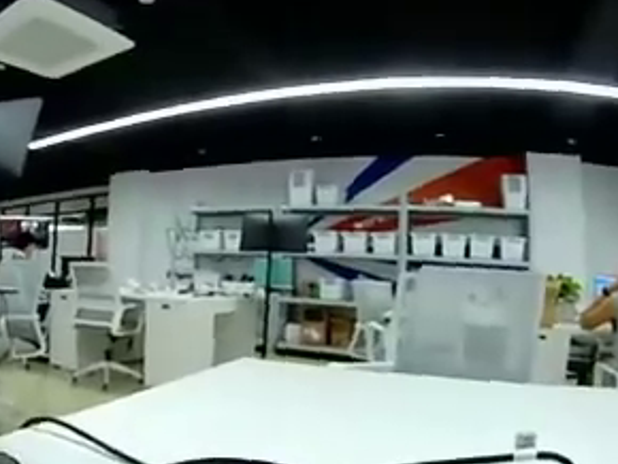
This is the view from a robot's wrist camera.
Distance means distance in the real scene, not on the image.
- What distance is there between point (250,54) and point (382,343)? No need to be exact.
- 2.4 metres
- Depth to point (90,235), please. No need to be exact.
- 4.9 metres
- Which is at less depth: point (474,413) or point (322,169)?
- Point (474,413)
